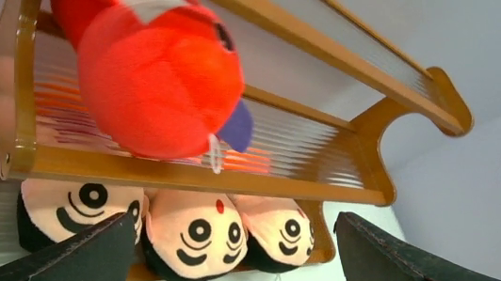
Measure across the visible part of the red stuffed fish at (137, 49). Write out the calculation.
Real size ≈ 9.6 cm
Endpoints: (78, 70), (221, 21)
Apparent size = √((221 − 78)² + (70 − 21)²) = 151 px
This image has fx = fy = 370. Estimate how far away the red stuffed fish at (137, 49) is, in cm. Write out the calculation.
Depth = focal length × real size / apparent size = 370 × 9.6 / 151 = 23.5 cm
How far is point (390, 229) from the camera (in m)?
0.883
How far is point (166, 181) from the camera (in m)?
0.282
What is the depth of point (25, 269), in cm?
8.8
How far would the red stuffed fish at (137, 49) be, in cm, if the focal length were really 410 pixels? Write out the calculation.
Depth = focal length × real size / apparent size = 410 × 9.6 / 151 = 26.1 cm
